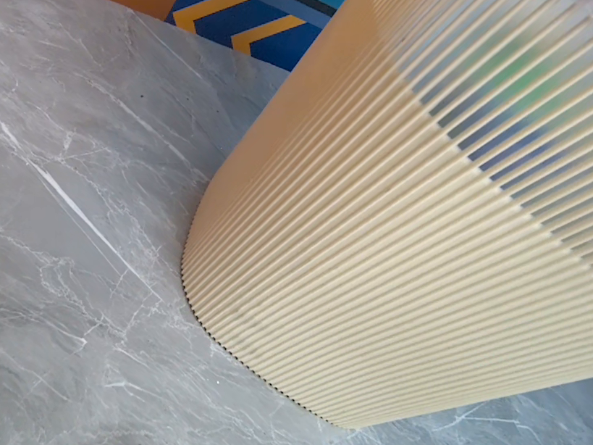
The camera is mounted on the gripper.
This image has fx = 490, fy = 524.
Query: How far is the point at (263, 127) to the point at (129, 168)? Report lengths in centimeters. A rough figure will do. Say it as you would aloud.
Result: eleven centimetres
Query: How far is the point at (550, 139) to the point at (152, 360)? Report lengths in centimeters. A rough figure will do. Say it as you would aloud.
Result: twenty-three centimetres
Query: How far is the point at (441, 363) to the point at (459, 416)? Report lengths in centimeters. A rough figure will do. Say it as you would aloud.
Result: twenty-two centimetres
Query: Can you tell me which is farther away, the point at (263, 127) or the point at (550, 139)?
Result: the point at (263, 127)
